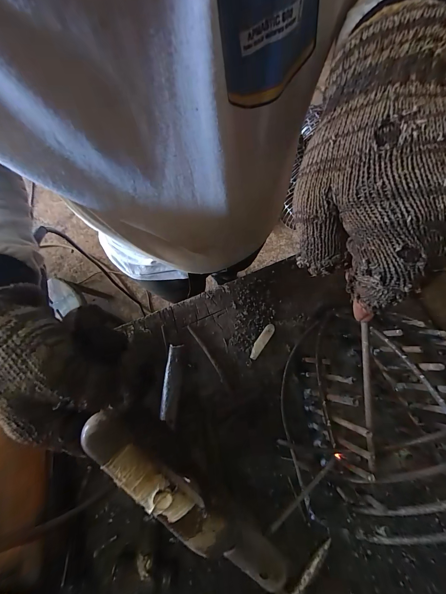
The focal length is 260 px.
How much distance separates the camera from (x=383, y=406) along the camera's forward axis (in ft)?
1.029

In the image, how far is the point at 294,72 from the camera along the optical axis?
18.1 centimetres

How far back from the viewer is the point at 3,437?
238 millimetres

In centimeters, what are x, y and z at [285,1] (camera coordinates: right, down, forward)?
(3.4, -16.3, 14.5)

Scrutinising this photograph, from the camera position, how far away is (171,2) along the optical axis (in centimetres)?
13.6

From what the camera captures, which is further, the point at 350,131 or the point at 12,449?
the point at 12,449

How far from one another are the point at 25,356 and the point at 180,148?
181 millimetres

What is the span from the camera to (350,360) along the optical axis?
0.324m

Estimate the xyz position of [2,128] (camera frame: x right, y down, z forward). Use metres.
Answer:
(-0.137, -0.105, 0.164)

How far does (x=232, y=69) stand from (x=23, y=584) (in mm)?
413

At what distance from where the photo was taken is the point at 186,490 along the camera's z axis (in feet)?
0.542

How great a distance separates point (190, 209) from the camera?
256 millimetres

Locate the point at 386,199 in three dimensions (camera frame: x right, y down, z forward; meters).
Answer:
(0.079, -0.047, 0.128)

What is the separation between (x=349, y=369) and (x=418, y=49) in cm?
29.0

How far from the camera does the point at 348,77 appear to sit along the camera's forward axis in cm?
14.8

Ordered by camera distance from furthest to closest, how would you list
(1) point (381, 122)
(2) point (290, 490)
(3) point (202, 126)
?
(2) point (290, 490), (3) point (202, 126), (1) point (381, 122)

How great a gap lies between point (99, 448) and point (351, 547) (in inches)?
11.68

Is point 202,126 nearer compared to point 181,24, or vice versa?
point 181,24

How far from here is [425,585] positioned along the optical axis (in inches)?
10.53

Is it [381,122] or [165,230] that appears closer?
[381,122]

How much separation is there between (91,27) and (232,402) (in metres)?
0.326

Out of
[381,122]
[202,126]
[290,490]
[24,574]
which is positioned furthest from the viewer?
[290,490]

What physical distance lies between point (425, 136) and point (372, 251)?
56 mm
